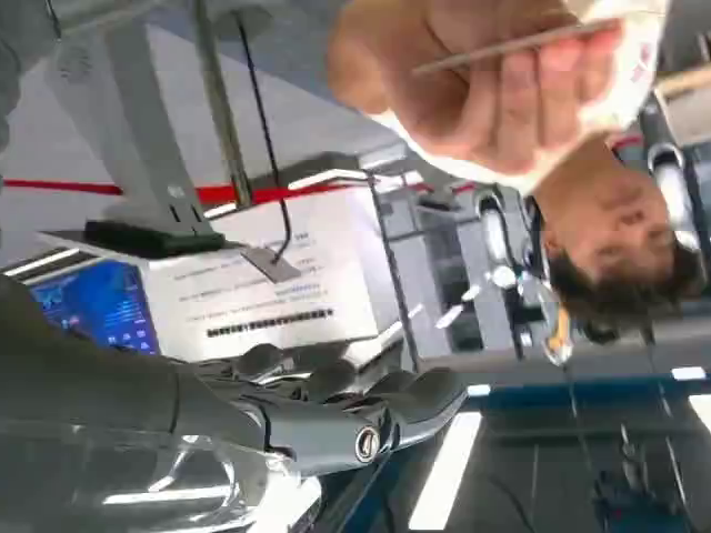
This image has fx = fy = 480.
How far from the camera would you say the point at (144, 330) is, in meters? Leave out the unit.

5.520

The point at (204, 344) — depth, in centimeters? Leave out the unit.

551.6

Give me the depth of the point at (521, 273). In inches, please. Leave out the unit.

72.4

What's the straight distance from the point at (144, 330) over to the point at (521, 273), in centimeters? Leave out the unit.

487.8

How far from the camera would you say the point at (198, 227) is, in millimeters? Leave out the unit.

1216

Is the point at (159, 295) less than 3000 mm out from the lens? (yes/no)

No

